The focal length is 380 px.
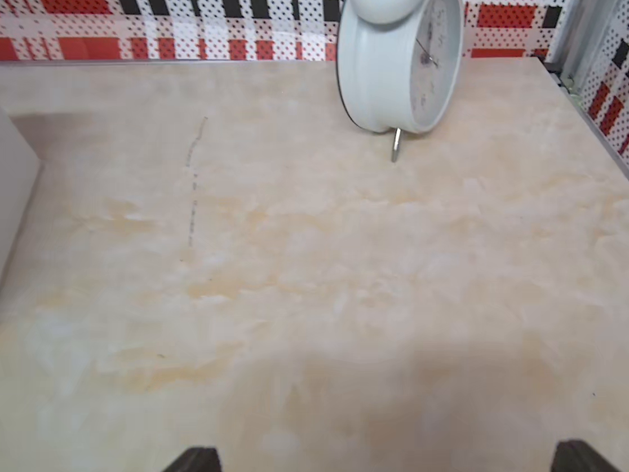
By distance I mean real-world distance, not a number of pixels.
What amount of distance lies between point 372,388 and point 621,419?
137mm

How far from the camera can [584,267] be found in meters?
0.239

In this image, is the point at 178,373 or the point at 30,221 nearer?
the point at 178,373

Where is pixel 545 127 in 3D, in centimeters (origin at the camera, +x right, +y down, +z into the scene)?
(22.8, -10.1, 34.6)

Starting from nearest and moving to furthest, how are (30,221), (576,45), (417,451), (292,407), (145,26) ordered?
(417,451) → (292,407) → (30,221) → (576,45) → (145,26)

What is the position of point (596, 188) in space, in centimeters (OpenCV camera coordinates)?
(23.7, -3.8, 28.6)

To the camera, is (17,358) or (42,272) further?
(42,272)

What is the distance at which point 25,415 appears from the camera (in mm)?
217

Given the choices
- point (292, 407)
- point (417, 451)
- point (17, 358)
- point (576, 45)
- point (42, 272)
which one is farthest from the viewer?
point (576, 45)

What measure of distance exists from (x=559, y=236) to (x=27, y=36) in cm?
58.8

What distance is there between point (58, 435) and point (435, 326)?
205 millimetres

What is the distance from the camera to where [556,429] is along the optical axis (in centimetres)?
17.7

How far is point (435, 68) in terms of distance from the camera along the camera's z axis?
31.2 cm

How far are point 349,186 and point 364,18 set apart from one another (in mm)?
112

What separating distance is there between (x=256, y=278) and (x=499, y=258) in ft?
0.554

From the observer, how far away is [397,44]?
249 mm

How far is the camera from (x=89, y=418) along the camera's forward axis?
0.212m

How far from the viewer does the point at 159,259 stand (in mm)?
277

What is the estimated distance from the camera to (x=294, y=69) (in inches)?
18.31

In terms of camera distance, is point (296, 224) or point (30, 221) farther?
point (30, 221)

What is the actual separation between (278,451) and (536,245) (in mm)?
214

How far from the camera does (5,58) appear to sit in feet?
1.682

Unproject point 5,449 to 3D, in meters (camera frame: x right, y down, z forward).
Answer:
(-0.146, 0.097, 0.207)
